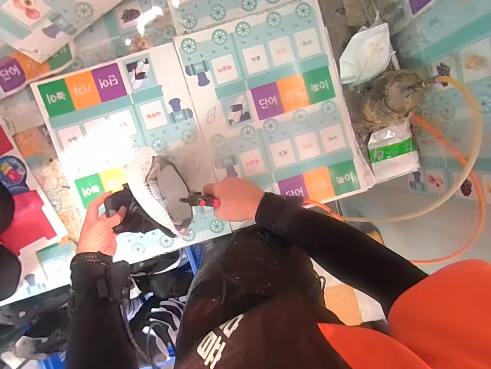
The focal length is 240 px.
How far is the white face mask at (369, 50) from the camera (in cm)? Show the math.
Endpoints: (386, 23), (341, 83)
Real size ≈ 19.4 cm
Apparent size = √((386 − 341)² + (83 − 23)²) = 75 px
Depth = focal length × real size / apparent size = 240 × 19.4 / 75 = 62.1 cm
